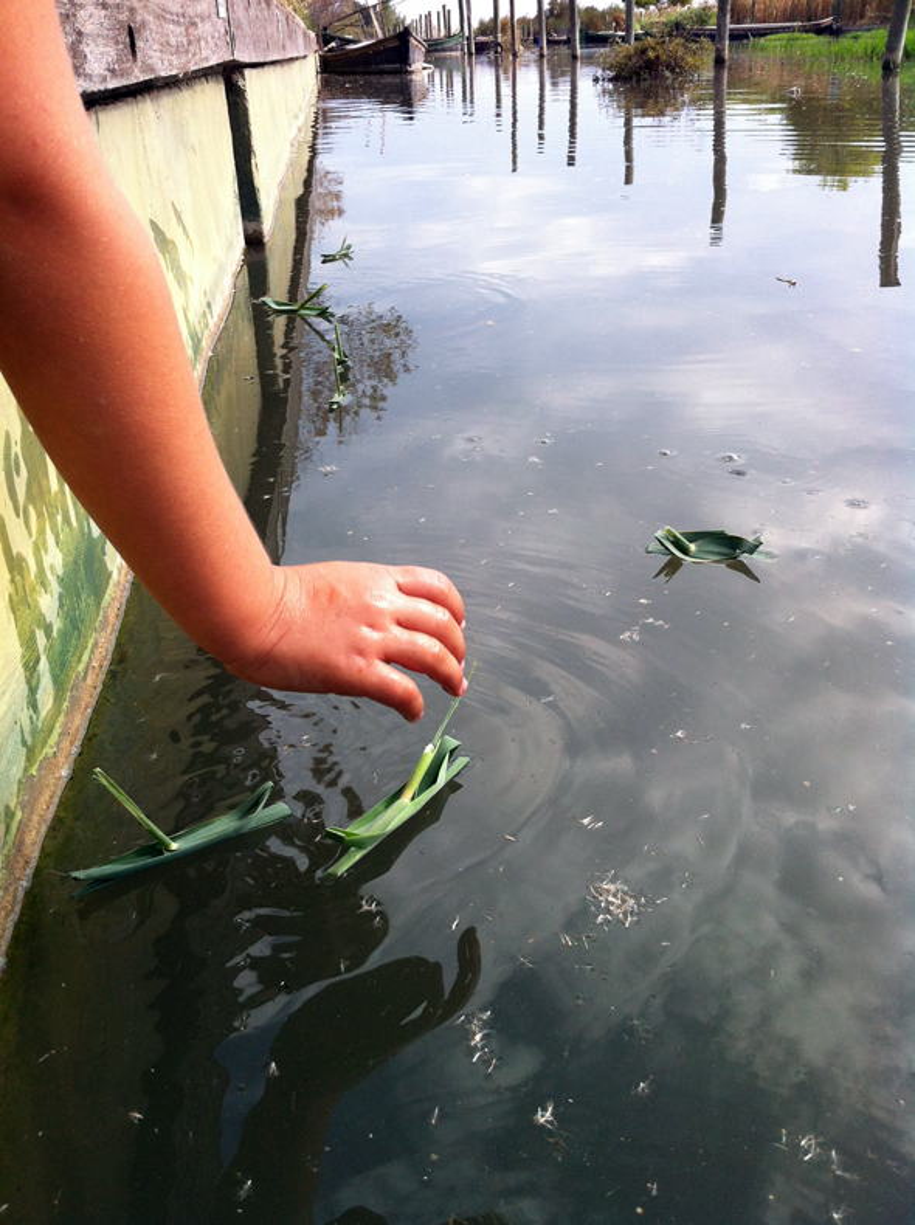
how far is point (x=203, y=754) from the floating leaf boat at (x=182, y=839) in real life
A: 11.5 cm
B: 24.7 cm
A: 11.5 cm
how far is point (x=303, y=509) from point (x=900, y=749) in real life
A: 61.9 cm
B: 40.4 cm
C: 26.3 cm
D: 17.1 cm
A: 61.9 cm
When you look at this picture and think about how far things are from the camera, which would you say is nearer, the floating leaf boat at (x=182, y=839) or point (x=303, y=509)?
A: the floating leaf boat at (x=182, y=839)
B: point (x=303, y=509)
A: the floating leaf boat at (x=182, y=839)
